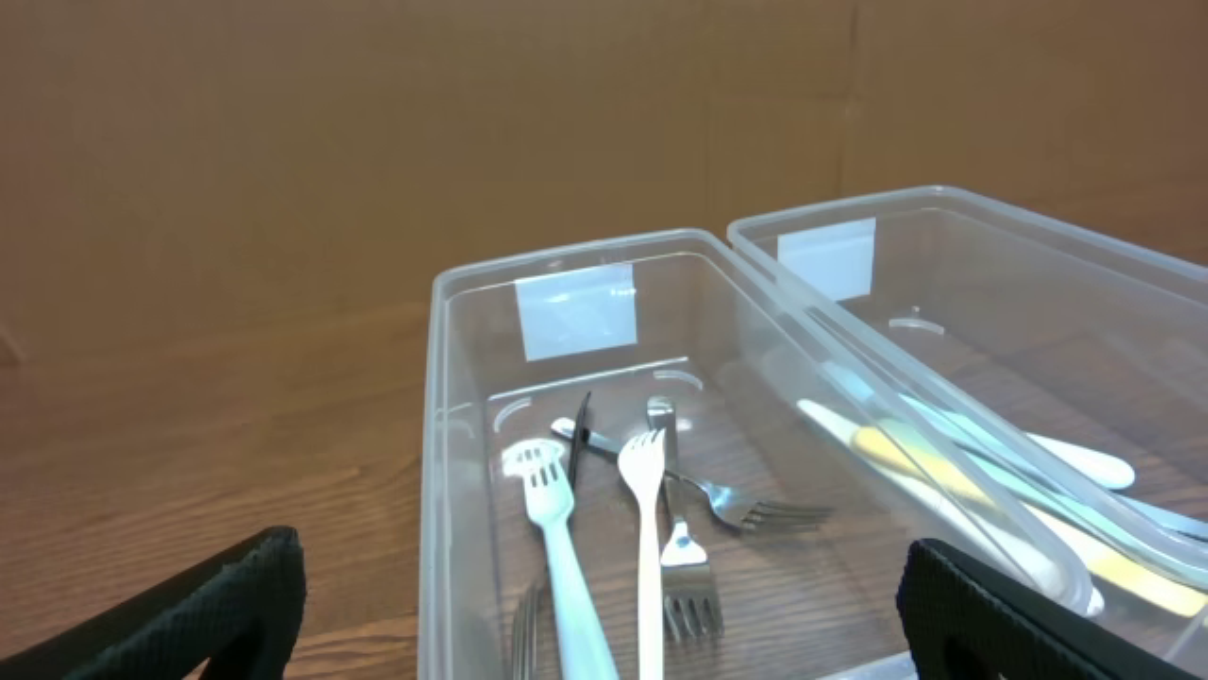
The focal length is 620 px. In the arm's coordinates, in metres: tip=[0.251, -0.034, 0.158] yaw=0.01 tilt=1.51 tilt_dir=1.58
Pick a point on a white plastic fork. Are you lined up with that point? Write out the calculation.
White plastic fork: at (638, 461)
Where the gripper would land, going straight down: below the picture
Error right in the picture ≈ 0.007 m
Error up in the picture ≈ 0.208 m
Picture right, in the arm's axes = (cos(yaw), sin(yaw)) = (cos(0.01), sin(0.01)) = (1.000, 0.010)
Picture up, in the arm's axes = (-sin(yaw), cos(yaw)) = (-0.010, 1.000)
Move = error right × picture right + error up × picture up = 0.007 × (1.000, 0.010) + 0.208 × (-0.010, 1.000) = (0.005, 0.208) m
Target = tip + move = (0.251, -0.034) + (0.005, 0.208) = (0.256, 0.174) m
Length of the move = √(0.005² + 0.208²) = 0.208 m
Lined up (within 0.02 m)? 0.208 ≥ 0.02, so no
